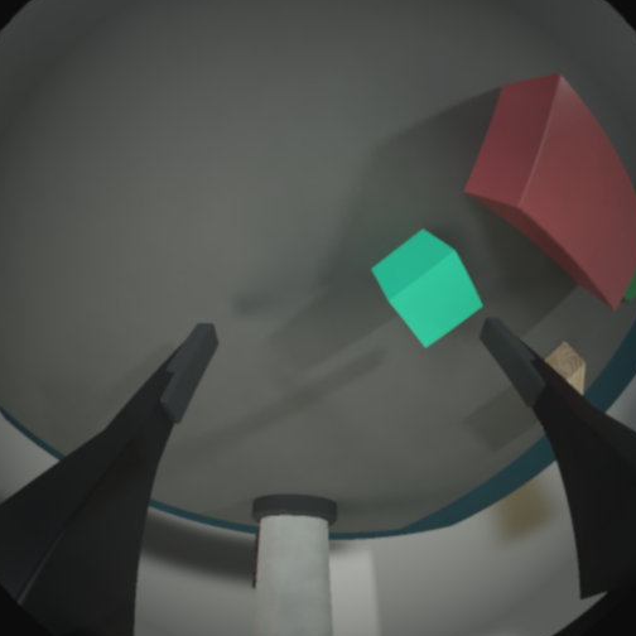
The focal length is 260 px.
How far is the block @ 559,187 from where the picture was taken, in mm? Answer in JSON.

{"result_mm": 45}

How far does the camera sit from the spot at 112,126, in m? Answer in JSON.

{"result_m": 0.056}

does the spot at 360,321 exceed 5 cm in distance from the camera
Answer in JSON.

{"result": true}

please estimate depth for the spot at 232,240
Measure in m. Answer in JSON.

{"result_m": 0.084}

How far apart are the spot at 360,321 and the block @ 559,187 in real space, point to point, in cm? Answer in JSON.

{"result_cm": 8.7}

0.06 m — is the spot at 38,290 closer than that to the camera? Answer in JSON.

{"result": false}

